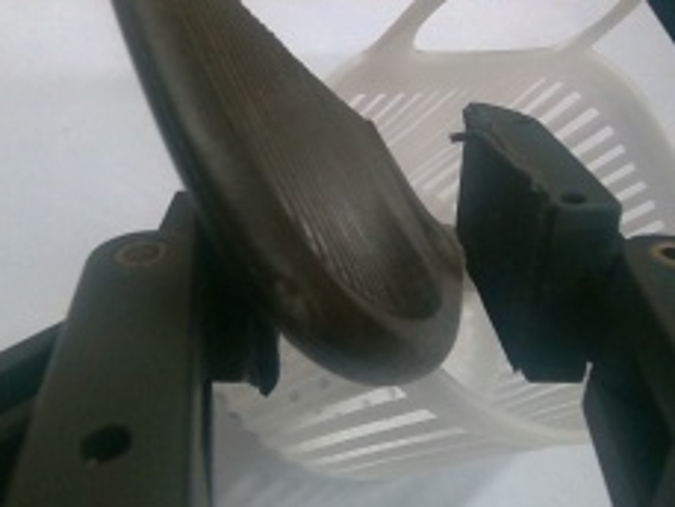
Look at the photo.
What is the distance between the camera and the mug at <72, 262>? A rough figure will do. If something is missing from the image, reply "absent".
absent

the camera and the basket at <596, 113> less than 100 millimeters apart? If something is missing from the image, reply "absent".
no

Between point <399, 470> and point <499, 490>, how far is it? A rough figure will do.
50 millimeters

